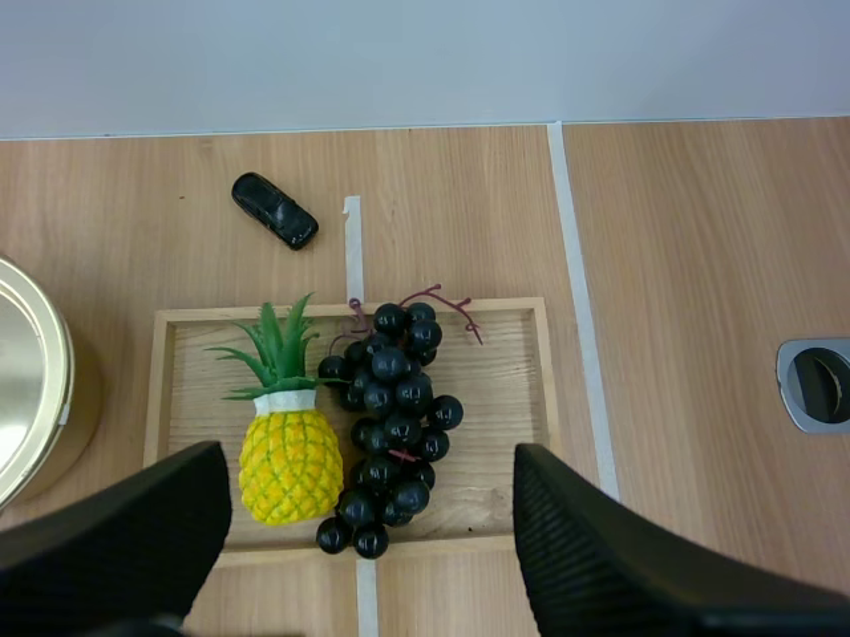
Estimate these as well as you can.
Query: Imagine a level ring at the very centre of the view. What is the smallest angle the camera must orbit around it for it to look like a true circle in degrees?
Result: approx. 15 degrees
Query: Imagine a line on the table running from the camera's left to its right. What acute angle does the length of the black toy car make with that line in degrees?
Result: approx. 37 degrees
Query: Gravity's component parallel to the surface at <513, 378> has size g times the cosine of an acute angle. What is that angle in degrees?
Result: approx. 90 degrees
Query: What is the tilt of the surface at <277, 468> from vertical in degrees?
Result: approx. 85 degrees
